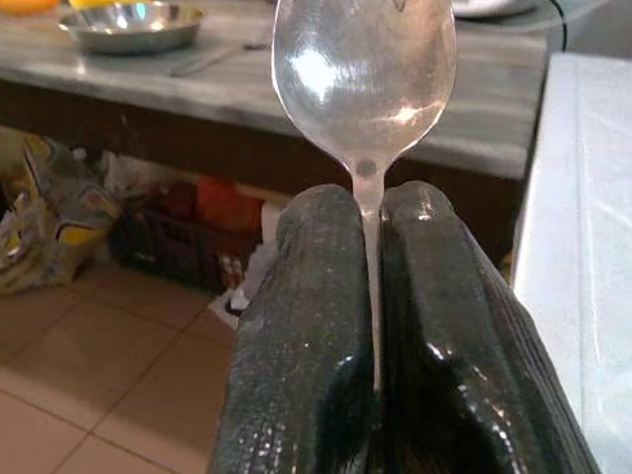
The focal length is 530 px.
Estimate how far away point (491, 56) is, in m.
0.597
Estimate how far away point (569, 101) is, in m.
0.484
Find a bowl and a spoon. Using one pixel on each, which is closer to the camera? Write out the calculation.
Bowl: at (163, 32), depth: about 54.7 cm
Spoon: at (365, 29), depth: about 11.7 cm
Comparison: 11.7 < 54.7
Closer to the camera: spoon
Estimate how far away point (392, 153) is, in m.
0.118
